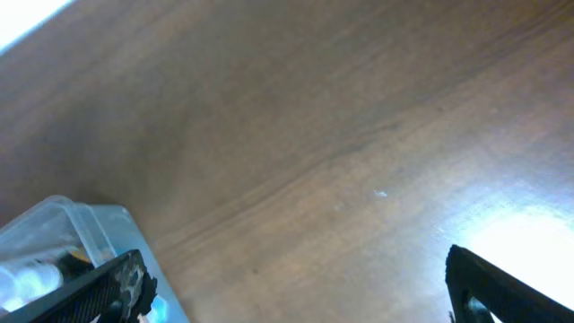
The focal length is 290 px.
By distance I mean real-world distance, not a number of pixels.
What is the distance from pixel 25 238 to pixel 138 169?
0.138 m

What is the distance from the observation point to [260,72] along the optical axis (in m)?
0.386

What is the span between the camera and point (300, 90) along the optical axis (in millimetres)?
376

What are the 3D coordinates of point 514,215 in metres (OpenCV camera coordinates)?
(0.261, 0.063, 0.327)

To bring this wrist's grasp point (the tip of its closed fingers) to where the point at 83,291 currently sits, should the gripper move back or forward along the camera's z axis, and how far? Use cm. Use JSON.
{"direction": "back", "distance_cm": 2.5}

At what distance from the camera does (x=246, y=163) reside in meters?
0.377

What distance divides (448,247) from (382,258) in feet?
0.250

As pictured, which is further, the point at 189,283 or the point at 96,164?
the point at 96,164

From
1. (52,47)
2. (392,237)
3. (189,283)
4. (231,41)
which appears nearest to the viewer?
(392,237)

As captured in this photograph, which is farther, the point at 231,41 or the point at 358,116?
the point at 231,41

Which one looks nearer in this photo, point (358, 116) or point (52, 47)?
point (358, 116)

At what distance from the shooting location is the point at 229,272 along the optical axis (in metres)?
0.366

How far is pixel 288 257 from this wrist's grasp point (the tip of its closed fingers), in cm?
27.6

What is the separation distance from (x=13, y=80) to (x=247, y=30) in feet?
1.220

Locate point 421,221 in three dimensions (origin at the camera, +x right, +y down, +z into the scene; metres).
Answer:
(0.162, 0.071, 0.340)

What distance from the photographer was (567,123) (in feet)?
1.078

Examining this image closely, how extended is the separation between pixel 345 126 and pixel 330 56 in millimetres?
93

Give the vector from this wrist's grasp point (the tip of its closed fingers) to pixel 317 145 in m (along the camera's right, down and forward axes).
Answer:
(0.041, -0.053, 0.271)

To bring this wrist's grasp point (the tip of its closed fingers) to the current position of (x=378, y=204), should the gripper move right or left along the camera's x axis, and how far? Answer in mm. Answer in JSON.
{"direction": "right", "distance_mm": 114}

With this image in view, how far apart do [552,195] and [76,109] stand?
2.045ft

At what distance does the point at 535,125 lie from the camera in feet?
1.092

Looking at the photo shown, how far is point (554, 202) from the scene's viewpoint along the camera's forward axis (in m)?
0.323

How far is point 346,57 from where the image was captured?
37.2 centimetres

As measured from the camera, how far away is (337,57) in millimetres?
373

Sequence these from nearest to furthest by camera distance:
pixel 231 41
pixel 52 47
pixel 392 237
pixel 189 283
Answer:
pixel 392 237 → pixel 189 283 → pixel 231 41 → pixel 52 47

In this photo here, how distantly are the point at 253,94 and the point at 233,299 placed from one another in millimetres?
262

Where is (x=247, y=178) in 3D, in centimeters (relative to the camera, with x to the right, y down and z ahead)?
(-4.7, 2.2, 37.5)
